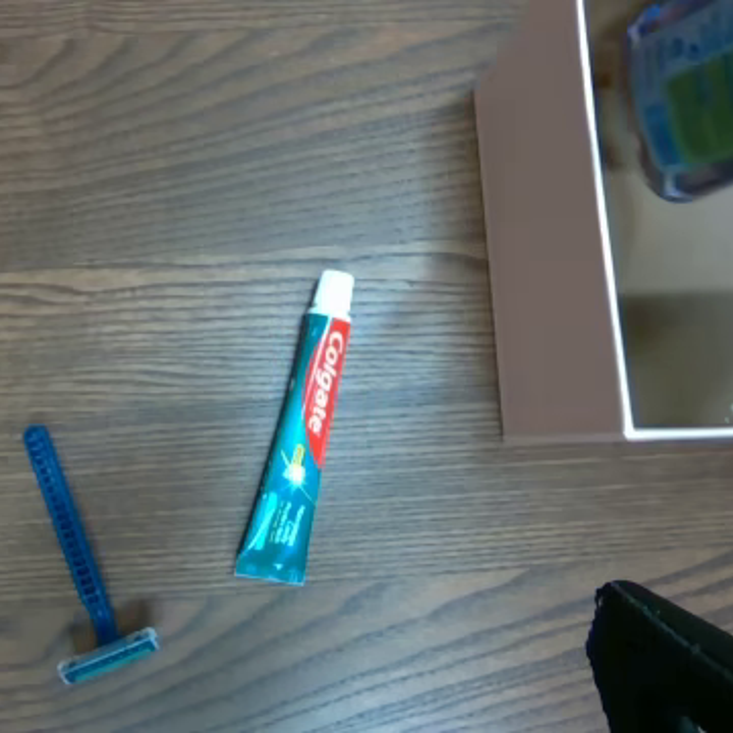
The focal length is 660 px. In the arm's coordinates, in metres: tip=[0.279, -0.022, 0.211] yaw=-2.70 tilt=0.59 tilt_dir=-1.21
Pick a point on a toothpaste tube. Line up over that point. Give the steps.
Toothpaste tube: at (275, 542)
Spot straight below the gripper: (240, 502)
Gap right in the picture ≈ 0.016 m
Gap up in the picture ≈ -0.017 m
Picture right, in the arm's axes = (cos(yaw), sin(yaw)) = (cos(-2.70), sin(-2.70)) = (-0.904, -0.427)
Picture up, in the arm's axes = (-sin(yaw), cos(yaw)) = (0.427, -0.904)
Move = gap right × picture right + gap up × picture up = 0.016 × (-0.904, -0.427) + (-0.017) × (0.427, -0.904) = (-0.022, 0.009) m
Target = tip + move = (0.279, -0.022) + (-0.022, 0.009) = (0.257, -0.013) m
Distance to move = √((-0.022)² + 0.009²) = 0.024 m
Already lined up (within 0.02 m)? 0.024 ≥ 0.02, so no
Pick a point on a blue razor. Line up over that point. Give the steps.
Blue razor: at (121, 650)
Spot straight below the gripper: (240, 502)
Gap right in the picture ≈ -0.051 m
Gap up in the picture ≈ -0.062 m
Picture right, in the arm's axes = (cos(yaw), sin(yaw)) = (cos(-2.70), sin(-2.70)) = (-0.904, -0.427)
Picture up, in the arm's axes = (-sin(yaw), cos(yaw)) = (0.427, -0.904)
Move = gap right × picture right + gap up × picture up = -0.051 × (-0.904, -0.427) + (-0.062) × (0.427, -0.904) = (0.020, 0.078) m
Target = tip + move = (0.279, -0.022) + (0.020, 0.078) = (0.299, 0.056) m
Distance to move = √(0.020² + 0.078²) = 0.081 m
Already lined up (within 0.02 m)? 0.081 ≥ 0.02, so no
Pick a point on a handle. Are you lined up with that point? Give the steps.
Handle: at (39, 448)
Spot straight below the gripper: (240, 502)
Gap right in the picture ≈ -0.093 m
Gap up in the picture ≈ 0.024 m
Picture right, in the arm's axes = (cos(yaw), sin(yaw)) = (cos(-2.70), sin(-2.70)) = (-0.904, -0.427)
Picture up, in the arm's axes = (-sin(yaw), cos(yaw)) = (0.427, -0.904)
Move = gap right × picture right + gap up × picture up = -0.093 × (-0.904, -0.427) + 0.024 × (0.427, -0.904) = (0.094, 0.018) m
Target = tip + move = (0.279, -0.022) + (0.094, 0.018) = (0.373, -0.004) m
Distance to move = √(0.094² + 0.018²) = 0.096 m
Lined up (within 0.02 m)? 0.096 ≥ 0.02, so no
